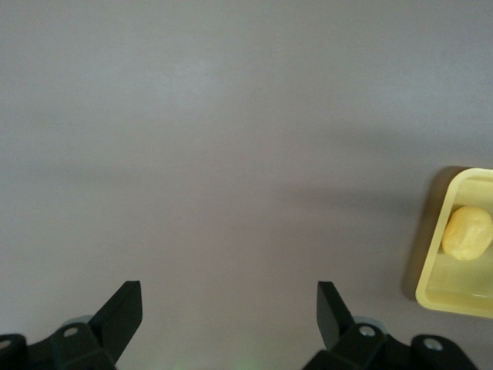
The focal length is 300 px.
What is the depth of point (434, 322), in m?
0.560
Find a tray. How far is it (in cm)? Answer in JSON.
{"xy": [454, 297], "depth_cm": 54.0}
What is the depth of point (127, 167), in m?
0.541
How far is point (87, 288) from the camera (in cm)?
61.9
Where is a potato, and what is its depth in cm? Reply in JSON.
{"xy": [467, 231], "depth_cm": 46.9}
